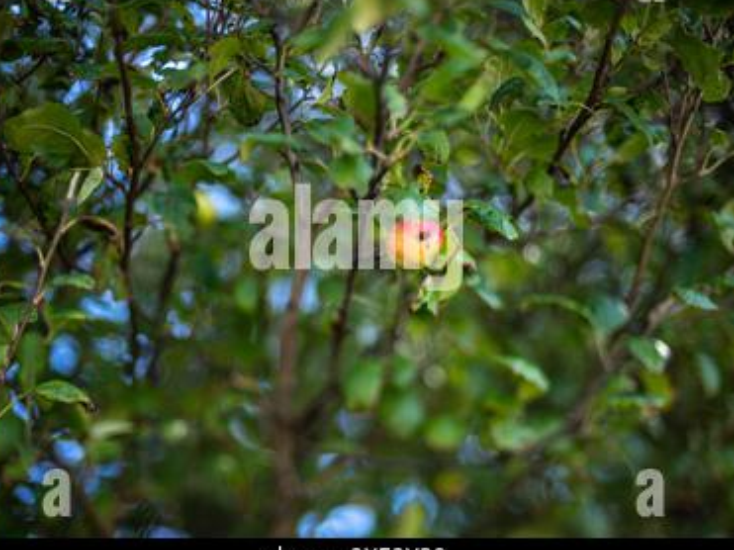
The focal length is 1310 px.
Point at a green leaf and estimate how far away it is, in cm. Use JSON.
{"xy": [54, 135], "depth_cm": 114.3}
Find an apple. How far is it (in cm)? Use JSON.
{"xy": [414, 242], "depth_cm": 105.3}
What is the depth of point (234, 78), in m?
1.19
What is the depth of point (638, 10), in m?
1.17
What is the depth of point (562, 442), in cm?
146.3
